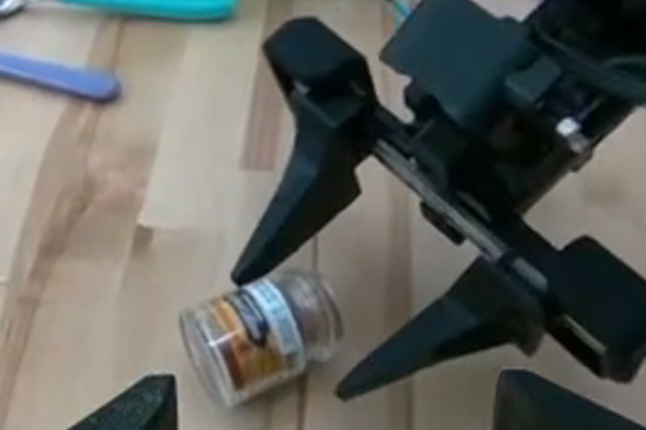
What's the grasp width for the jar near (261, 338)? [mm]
40 mm
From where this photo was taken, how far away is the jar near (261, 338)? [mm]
The depth is 295 mm.
